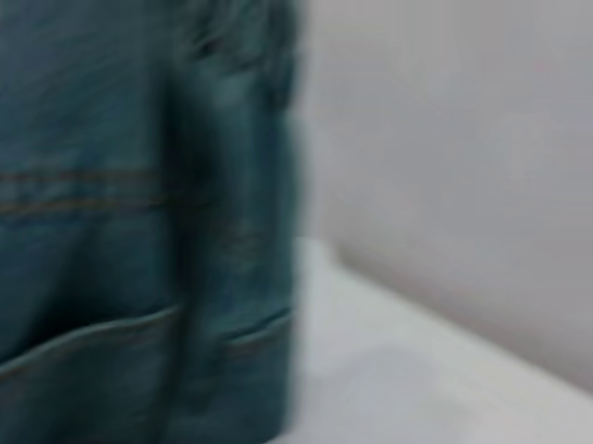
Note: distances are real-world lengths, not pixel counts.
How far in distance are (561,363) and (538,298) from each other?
0.158 feet

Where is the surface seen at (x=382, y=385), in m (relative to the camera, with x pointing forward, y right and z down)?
(0.366, 0.052, 0.106)

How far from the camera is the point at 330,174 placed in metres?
0.521

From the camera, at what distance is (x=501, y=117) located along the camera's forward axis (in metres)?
0.370

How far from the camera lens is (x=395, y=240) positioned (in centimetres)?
48.2

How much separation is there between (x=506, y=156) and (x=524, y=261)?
0.074 metres

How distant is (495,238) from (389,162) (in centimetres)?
10.6

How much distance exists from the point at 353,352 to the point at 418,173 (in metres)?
0.148

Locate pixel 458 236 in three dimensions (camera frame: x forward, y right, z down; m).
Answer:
(0.428, 0.118, 0.010)

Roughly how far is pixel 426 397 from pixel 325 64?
11.12 inches

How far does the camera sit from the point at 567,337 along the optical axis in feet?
1.259

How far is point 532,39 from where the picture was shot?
1.110 ft

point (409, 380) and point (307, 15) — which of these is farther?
point (307, 15)

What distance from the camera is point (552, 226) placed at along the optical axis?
0.366 metres

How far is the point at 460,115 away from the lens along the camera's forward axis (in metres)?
0.393

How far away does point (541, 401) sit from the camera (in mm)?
350

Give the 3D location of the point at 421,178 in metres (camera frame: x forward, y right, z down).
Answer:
(0.438, 0.092, -0.035)

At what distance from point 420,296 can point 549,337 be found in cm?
11.3

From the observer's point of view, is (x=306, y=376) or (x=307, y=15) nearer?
(x=306, y=376)

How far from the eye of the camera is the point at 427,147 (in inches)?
16.70
